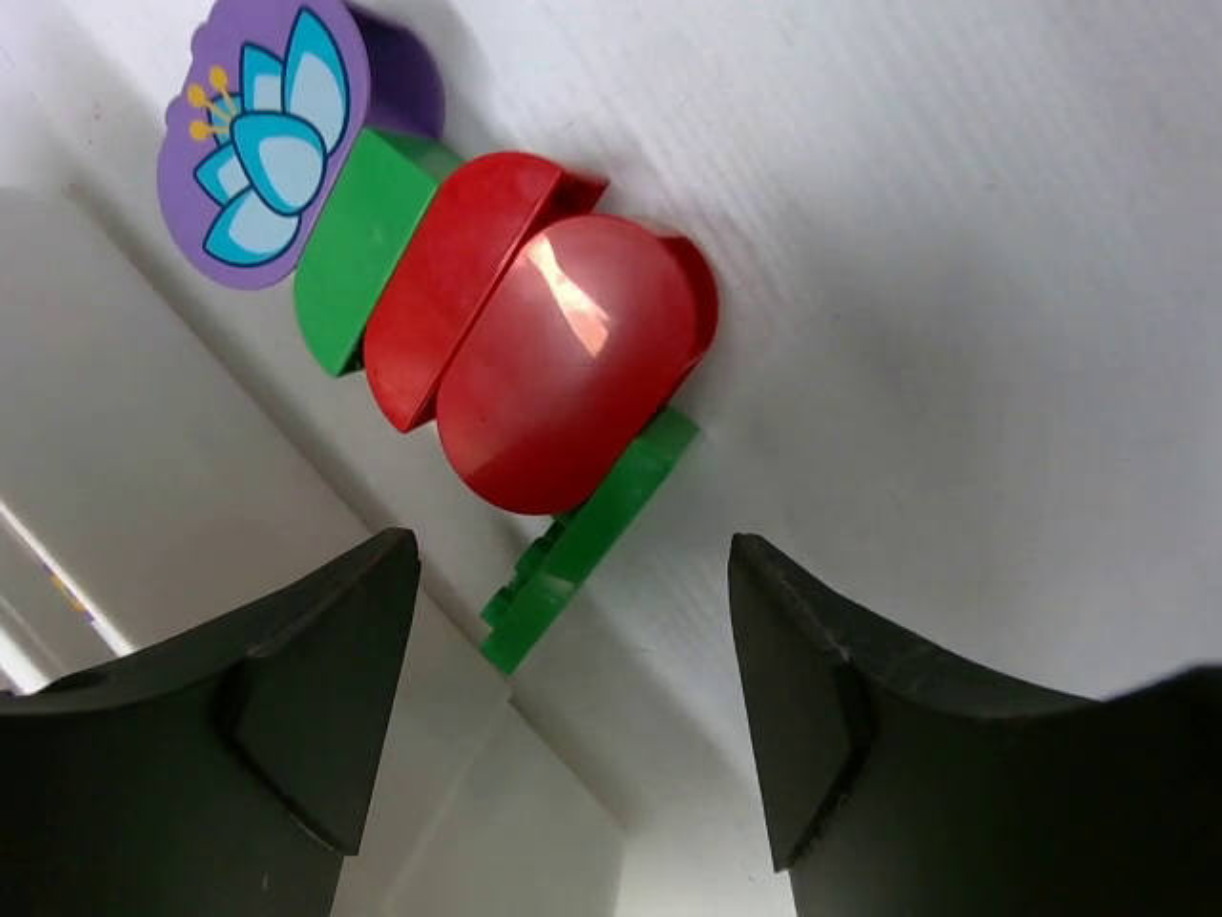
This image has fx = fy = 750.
Query: Give your best guess for how wide the red brick at pixel <564, 373> is.
Result: Approximately 39 mm
Query: Determine the distance from the purple brick at pixel <268, 125> to the green brick at pixel <363, 249>.
Result: Approximately 30 mm
Query: I need the length of the red brick at pixel <564, 373>.
Result: Approximately 64 mm
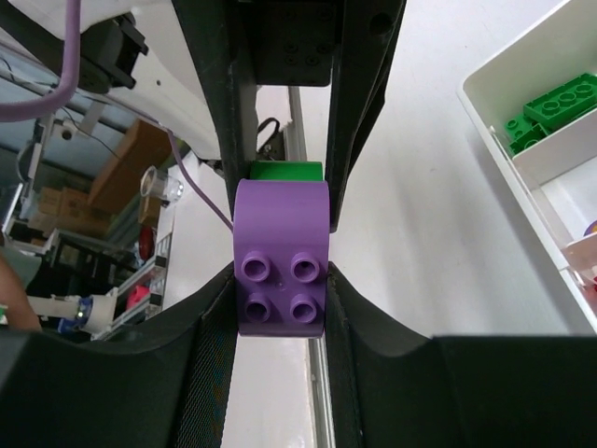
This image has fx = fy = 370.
Query: Give your best guess for how wide the purple brick is.
Result: Approximately 31 mm
Query: I need the length of the purple brick.
Result: Approximately 57 mm
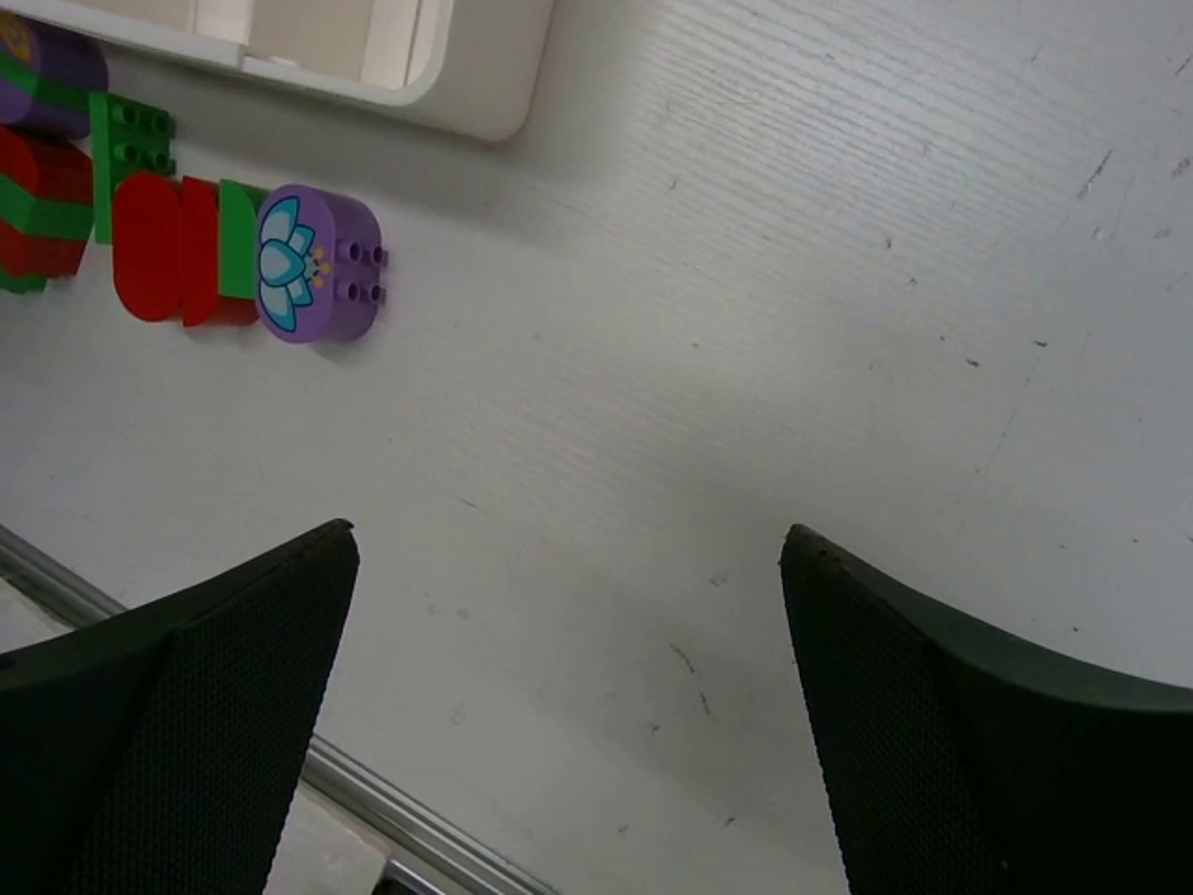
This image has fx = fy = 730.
Query: Give your best guess for how wide the round purple brick is.
Result: Approximately 51 mm
